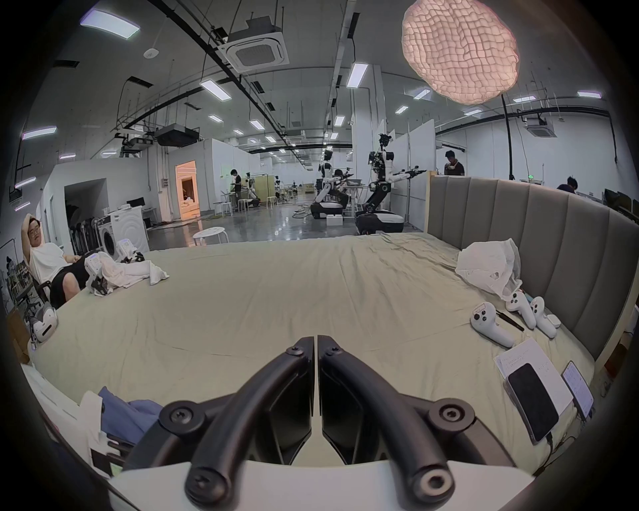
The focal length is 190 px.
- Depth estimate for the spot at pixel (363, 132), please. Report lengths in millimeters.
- 4909 millimeters
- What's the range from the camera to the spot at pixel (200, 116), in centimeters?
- 478.6 centimeters
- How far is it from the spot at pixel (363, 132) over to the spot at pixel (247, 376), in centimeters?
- 630.1 centimeters
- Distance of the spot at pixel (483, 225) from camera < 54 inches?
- Yes
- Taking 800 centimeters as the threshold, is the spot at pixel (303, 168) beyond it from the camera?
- No
